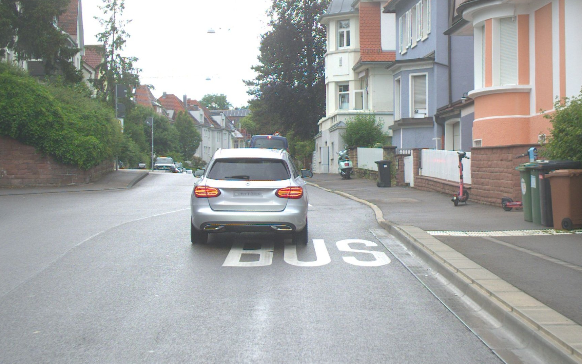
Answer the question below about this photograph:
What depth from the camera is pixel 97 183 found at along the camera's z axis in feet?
129

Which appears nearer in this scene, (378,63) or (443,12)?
(443,12)

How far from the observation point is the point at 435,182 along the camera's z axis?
34.9m

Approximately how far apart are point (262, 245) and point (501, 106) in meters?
16.4

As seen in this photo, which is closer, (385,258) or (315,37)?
(385,258)

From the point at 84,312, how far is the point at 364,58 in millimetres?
50822

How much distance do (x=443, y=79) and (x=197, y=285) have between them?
31903mm

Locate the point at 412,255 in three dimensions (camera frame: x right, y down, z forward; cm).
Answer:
(168, 101, 1602)

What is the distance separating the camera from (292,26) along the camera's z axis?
2708 inches

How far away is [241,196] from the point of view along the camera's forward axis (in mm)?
16348

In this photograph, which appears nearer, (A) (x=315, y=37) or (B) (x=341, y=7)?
(B) (x=341, y=7)

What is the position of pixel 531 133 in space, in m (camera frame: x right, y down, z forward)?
(6.35, -1.27, 30.65)

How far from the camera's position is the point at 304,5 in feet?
229

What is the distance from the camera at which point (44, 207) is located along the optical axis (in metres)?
26.6

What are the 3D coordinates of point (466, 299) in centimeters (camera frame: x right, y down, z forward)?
(174, 116, 1157)

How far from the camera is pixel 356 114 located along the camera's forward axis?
5764 cm

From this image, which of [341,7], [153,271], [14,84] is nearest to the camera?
[153,271]

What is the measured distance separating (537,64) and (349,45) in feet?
103

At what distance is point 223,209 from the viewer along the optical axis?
16.4 m

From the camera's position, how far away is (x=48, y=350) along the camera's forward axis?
8.71m

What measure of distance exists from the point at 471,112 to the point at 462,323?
30527 millimetres

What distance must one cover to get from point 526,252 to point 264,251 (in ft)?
12.7

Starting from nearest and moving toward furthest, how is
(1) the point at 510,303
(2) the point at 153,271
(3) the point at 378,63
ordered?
(1) the point at 510,303, (2) the point at 153,271, (3) the point at 378,63
